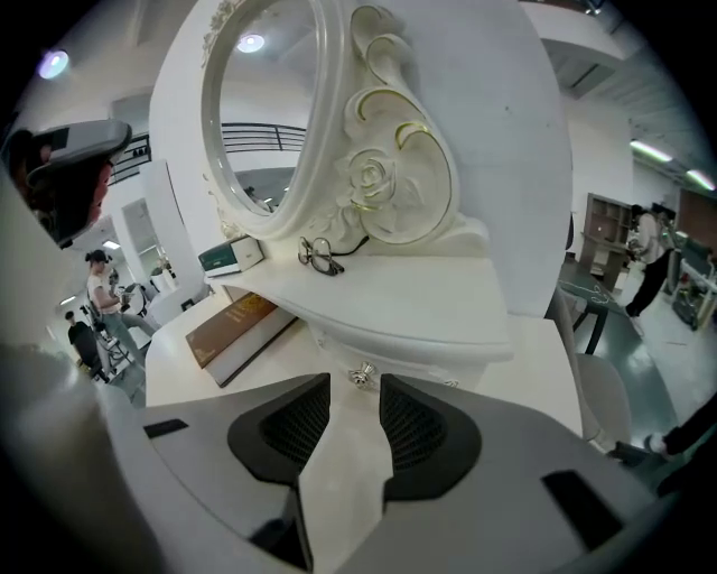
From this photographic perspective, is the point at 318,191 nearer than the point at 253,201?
Yes

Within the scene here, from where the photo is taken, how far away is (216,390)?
189mm

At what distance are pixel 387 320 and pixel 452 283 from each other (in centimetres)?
7.1

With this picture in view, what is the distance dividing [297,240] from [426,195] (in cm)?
24.4

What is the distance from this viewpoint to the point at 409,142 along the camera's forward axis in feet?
0.45

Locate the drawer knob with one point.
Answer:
(361, 376)

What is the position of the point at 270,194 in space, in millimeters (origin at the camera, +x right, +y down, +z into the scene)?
(-203, -234, 355)

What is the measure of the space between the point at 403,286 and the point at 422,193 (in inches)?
4.17

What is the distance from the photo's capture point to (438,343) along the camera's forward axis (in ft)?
0.29

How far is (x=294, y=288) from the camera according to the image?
20.3cm

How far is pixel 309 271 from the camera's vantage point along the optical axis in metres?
0.24

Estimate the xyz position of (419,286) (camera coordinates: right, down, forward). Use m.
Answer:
(0.058, -0.003, 0.142)

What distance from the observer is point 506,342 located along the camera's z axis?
72mm

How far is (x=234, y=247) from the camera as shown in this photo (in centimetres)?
34.7

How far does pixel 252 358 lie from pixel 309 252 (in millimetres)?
197

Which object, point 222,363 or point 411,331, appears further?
point 222,363

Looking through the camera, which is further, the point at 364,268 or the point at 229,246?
the point at 229,246

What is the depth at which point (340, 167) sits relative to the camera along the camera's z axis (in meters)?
0.19
